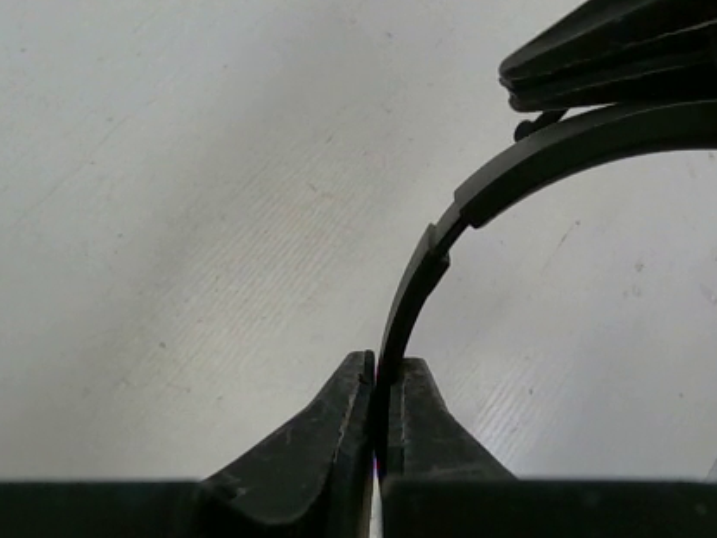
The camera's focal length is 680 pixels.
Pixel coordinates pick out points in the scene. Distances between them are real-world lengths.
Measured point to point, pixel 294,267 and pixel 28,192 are 13.4 centimetres apart.
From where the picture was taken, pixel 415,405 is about 11.0 centimetres away.
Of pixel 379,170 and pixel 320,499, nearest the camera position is pixel 320,499.
